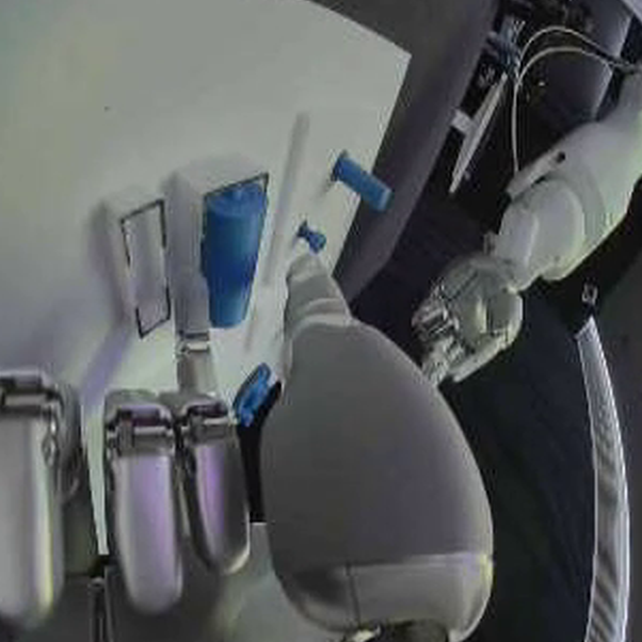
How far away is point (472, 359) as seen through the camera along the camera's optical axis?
30.7cm

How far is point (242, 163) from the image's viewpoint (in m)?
0.126

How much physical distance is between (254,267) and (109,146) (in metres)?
0.081

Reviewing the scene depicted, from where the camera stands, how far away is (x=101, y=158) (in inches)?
2.96

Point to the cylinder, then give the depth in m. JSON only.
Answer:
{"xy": [231, 250], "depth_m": 0.122}

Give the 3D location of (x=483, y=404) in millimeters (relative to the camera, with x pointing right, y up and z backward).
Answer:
(705, -261, -1140)

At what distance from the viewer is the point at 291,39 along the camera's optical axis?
122 millimetres

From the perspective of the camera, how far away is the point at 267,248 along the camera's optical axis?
0.203 meters

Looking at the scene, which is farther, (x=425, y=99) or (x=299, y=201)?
(x=425, y=99)

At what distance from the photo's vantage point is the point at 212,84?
0.100 metres

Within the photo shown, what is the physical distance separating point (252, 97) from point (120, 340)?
11.8 centimetres

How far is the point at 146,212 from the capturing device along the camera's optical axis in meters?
0.091

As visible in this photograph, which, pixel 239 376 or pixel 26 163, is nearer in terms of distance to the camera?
pixel 26 163

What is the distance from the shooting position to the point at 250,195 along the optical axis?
0.123 metres

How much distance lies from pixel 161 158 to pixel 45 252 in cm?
5.4

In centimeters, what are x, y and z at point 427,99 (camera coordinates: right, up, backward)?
(15.8, 24.5, -35.8)

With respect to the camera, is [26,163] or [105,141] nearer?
[26,163]

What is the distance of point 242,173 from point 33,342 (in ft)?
0.354
